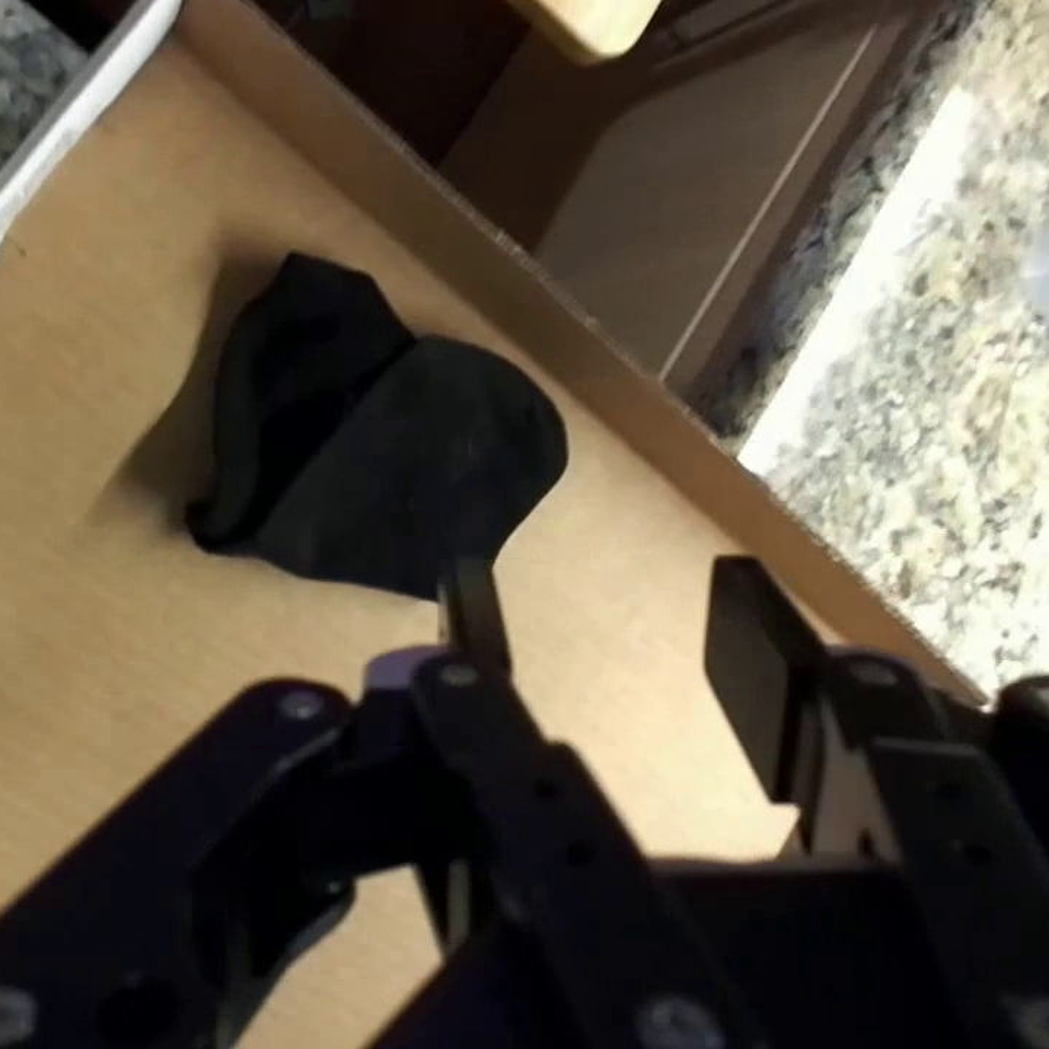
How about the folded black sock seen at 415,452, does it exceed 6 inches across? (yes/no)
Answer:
No
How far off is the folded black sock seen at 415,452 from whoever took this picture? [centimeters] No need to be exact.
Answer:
34 centimeters
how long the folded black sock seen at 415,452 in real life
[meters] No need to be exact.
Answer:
0.12 meters
